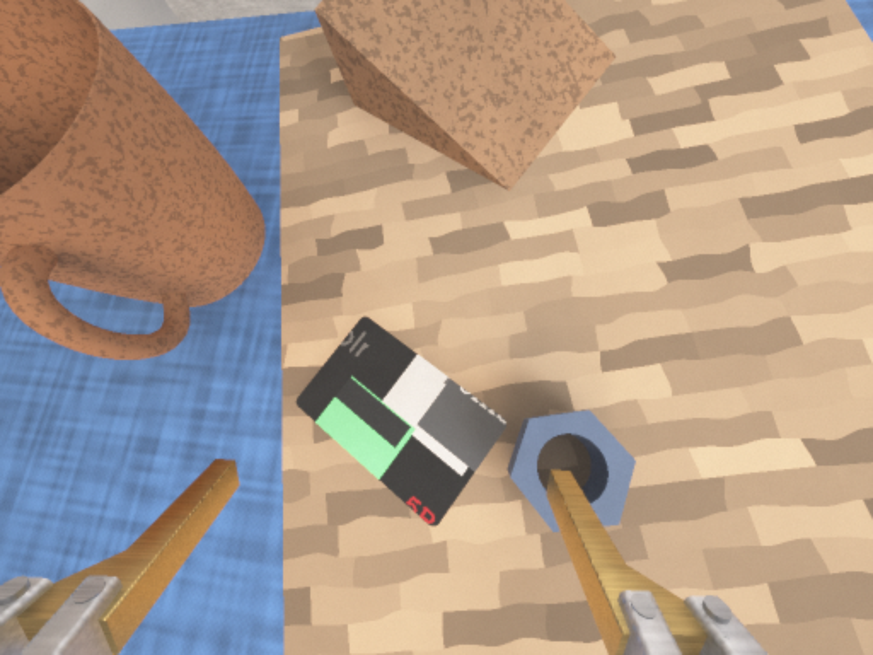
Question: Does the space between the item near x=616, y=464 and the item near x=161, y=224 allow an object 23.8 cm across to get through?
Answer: no

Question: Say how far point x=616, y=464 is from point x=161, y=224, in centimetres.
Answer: 19.0

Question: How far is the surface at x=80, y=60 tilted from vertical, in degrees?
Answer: 2

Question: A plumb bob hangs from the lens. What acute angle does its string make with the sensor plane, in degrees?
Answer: 73

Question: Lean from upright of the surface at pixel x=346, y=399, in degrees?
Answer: 90

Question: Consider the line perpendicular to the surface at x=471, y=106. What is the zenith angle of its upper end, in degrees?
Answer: 24

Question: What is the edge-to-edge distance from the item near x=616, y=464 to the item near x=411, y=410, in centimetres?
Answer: 0.6

